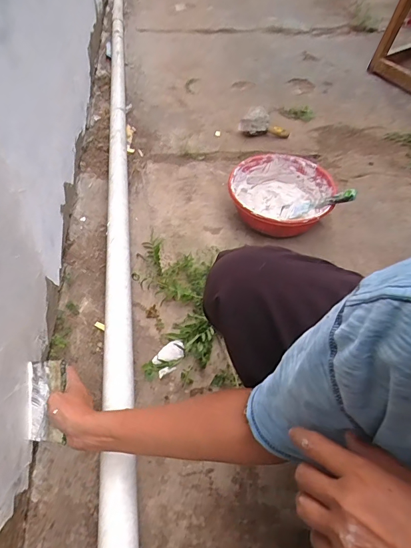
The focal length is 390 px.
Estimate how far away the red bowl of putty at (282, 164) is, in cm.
98.0
